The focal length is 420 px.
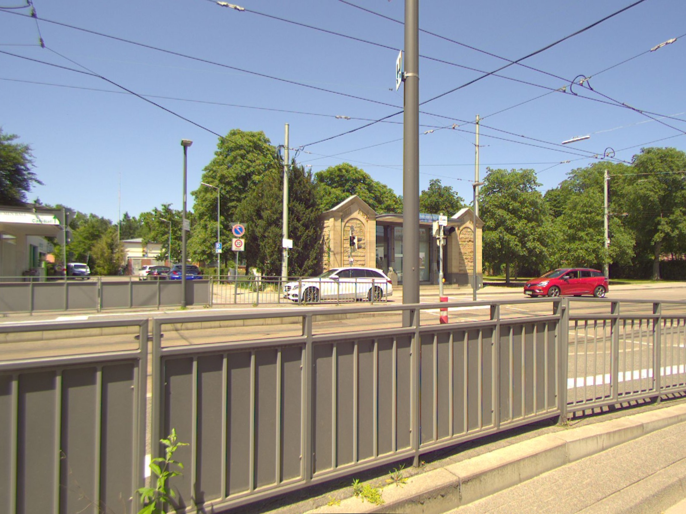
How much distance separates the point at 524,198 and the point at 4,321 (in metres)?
31.8

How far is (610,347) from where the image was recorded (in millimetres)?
7338

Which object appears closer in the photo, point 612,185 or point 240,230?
point 240,230

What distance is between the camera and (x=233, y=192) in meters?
37.2

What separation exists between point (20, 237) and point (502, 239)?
31.2 m

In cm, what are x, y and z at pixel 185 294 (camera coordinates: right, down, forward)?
(-460, 106, 1254)

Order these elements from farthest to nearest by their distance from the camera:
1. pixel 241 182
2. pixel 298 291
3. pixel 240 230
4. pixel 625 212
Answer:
pixel 625 212 → pixel 241 182 → pixel 240 230 → pixel 298 291

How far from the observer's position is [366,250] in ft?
82.4

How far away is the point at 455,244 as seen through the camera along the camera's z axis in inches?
1129

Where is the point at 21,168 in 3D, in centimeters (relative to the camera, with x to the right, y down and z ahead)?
(-2051, -544, 2792)

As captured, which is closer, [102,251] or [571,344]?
[571,344]

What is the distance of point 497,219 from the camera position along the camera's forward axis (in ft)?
106

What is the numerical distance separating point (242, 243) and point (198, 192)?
588 inches

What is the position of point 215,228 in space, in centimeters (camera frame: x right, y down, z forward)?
(-1104, -239, 3698)

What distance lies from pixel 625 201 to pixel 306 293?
4252 centimetres

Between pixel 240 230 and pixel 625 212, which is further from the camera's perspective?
pixel 625 212

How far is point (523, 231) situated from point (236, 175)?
2442 centimetres

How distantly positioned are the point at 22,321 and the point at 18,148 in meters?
24.4

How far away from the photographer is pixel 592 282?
2056 cm

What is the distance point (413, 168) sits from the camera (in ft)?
8.98

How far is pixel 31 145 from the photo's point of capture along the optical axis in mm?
28465

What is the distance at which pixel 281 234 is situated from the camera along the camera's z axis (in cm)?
2337

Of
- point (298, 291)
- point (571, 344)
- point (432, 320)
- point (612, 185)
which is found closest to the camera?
point (571, 344)
